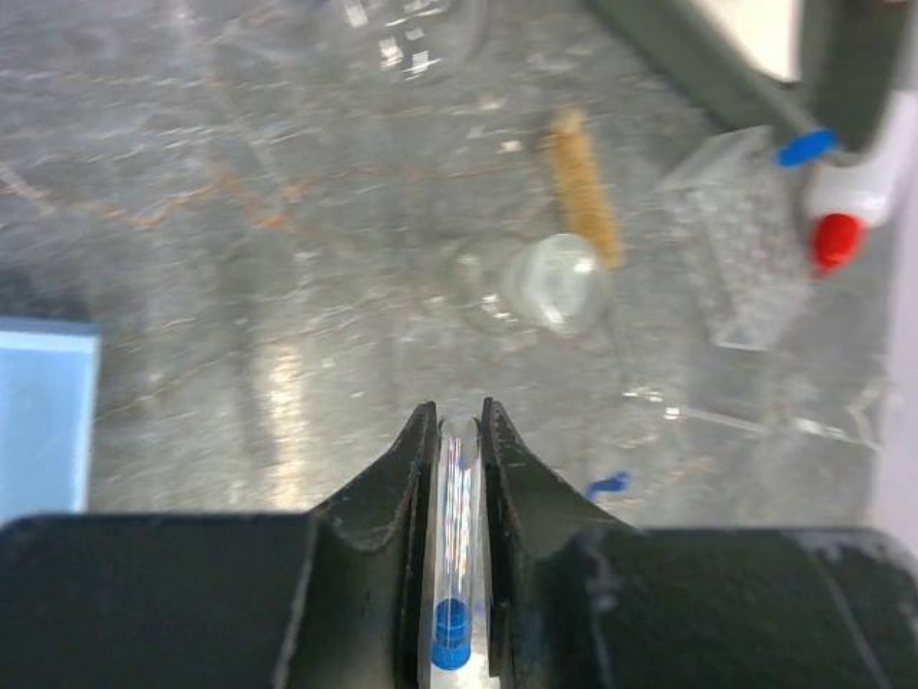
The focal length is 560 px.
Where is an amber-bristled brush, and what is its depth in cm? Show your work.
Pixel: (568, 147)
Edges: (559, 118), (599, 251)
Size in the image = sqrt((599 - 559)^2 + (251 - 118)^2) = 139 px
Physical size ≈ 7.6 cm
Depth = focal length * physical size / size in the image = 560 * 7.6 / 139 = 30.6 cm
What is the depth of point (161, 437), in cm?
22.5
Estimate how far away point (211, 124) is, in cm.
22.5
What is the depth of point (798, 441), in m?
0.495
